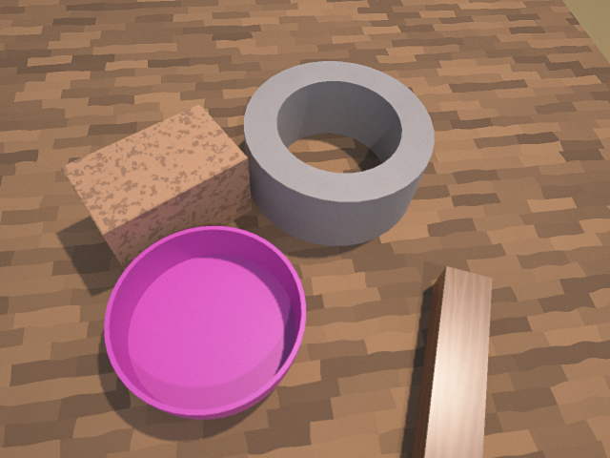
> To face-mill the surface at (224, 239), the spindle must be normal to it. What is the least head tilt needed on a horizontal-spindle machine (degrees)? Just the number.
4
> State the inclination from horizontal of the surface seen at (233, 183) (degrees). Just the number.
90
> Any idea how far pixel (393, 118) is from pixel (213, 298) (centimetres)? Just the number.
16
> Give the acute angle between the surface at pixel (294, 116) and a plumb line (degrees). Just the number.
0
